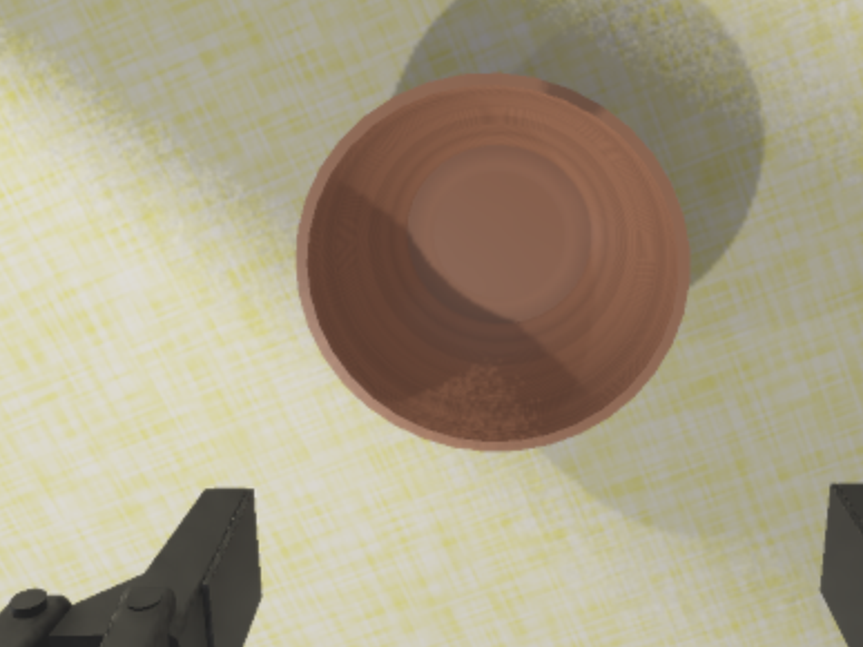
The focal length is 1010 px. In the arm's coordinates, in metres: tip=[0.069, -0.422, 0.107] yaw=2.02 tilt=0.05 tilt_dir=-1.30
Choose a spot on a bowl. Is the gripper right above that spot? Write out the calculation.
Bowl: pixel (493, 262)
Going straight down, the gripper lands at: (546, 296)
Gap right in the picture ≈ -0.016 m
Gap up in the picture ≈ 0.010 m
Picture right, in the arm's axes = (cos(yaw), sin(yaw)) = (cos(2.02), sin(2.02)) = (-0.434, 0.901)
Picture up, in the arm's axes = (-sin(yaw), cos(yaw)) = (-0.901, -0.434)
Move = gap right * picture right + gap up * picture up = -0.016 * (-0.434, 0.901) + 0.010 * (-0.901, -0.434) = (-0.002, -0.019) m
Target = tip + move = (0.069, -0.422) + (-0.002, -0.019) = (0.067, -0.441) m
Length of the move = sqrt((-0.002)^2 + (-0.019)^2) = 0.019 m
Lined up (within 0.02 m)? 0.019 < 0.02, so yes
